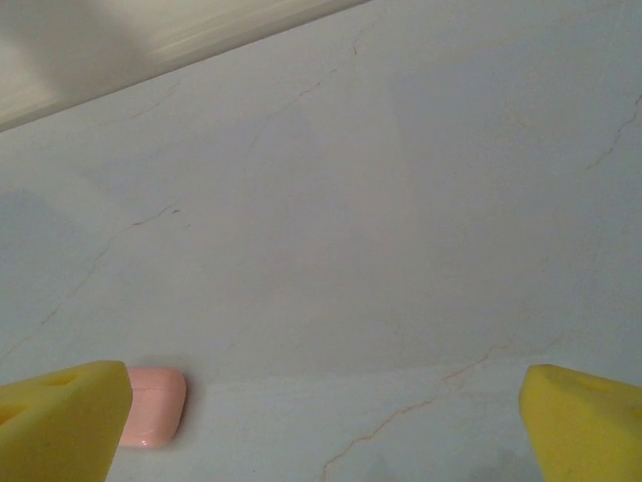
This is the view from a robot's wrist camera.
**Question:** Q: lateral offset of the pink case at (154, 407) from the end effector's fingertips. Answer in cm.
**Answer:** left 9.5

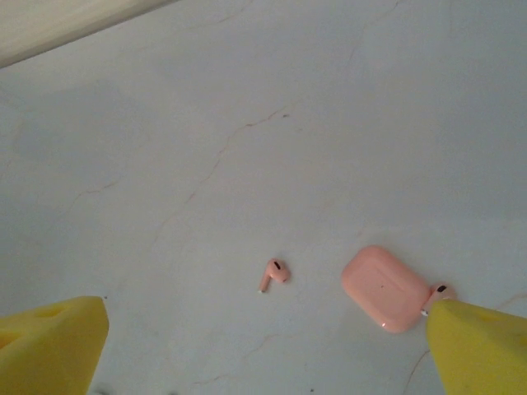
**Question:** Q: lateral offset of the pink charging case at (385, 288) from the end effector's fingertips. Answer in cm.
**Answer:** right 8.7

